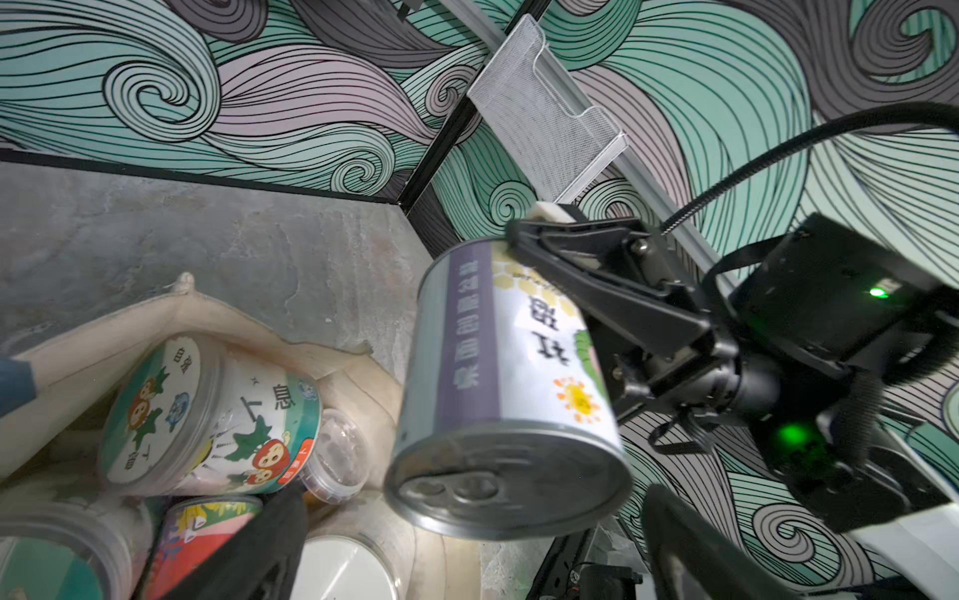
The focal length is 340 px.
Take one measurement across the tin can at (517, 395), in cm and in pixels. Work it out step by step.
Real size ≈ 6.4 cm
Opposite edges: (408, 375), (612, 413)
Size in pixels = √((612 - 408)² + (413 - 375)²) = 208 px
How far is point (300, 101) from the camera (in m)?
0.534
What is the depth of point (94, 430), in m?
0.207
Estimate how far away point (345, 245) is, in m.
0.627
